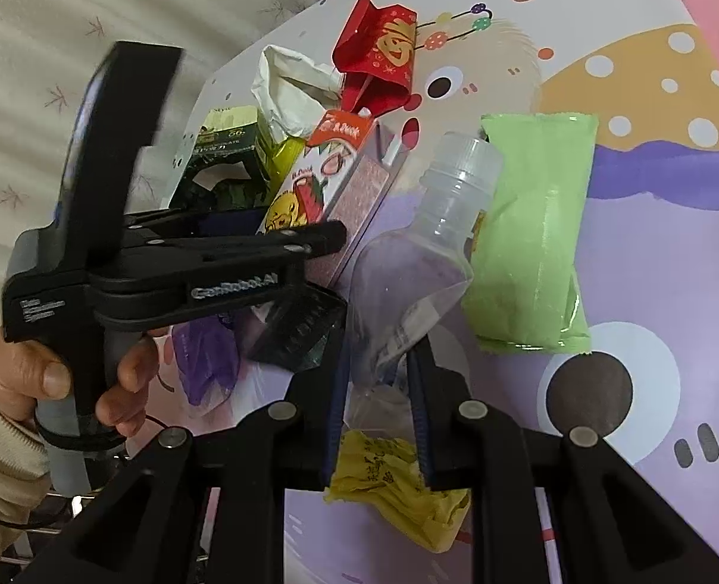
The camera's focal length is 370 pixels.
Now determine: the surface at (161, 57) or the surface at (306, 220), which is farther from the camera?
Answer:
The surface at (306, 220).
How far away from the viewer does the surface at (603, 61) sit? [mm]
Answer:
Roughly 137 millimetres.
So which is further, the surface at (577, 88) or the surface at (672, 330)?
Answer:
The surface at (577, 88).
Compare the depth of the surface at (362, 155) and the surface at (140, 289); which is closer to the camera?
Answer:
The surface at (140, 289).
